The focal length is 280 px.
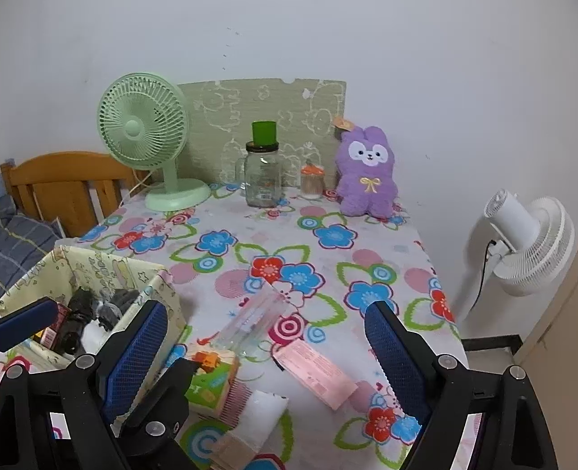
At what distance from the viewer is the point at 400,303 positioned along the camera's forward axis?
0.365 m

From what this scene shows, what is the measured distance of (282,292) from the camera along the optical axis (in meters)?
0.387

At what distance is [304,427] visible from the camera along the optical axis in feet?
0.719

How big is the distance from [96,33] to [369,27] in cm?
78.3

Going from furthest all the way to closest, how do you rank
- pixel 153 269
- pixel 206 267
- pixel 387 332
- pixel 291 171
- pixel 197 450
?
pixel 291 171
pixel 206 267
pixel 153 269
pixel 197 450
pixel 387 332

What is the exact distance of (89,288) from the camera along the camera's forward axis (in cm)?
31.1

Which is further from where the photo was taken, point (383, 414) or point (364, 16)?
point (364, 16)

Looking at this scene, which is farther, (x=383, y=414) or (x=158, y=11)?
(x=158, y=11)

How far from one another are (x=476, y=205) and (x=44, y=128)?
5.004 ft

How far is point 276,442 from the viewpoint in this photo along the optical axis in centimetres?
20.4

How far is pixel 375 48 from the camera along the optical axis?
0.524m

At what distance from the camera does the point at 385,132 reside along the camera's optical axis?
2.062 ft

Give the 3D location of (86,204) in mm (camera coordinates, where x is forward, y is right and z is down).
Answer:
(807, -732, -109)

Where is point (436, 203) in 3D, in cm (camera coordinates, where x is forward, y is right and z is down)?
(70.0, 41.7, -8.7)

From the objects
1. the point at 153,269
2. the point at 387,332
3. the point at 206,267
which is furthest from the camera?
the point at 206,267

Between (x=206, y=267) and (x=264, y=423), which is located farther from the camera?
(x=206, y=267)

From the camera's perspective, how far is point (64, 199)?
802mm

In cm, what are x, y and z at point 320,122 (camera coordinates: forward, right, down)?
(63.8, 8.0, -27.4)

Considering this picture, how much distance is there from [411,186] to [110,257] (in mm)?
697

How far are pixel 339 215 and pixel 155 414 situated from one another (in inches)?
21.76

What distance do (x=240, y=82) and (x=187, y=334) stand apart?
1.906 feet

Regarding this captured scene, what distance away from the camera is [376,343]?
0.104m

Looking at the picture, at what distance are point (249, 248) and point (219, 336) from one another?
19.6 centimetres
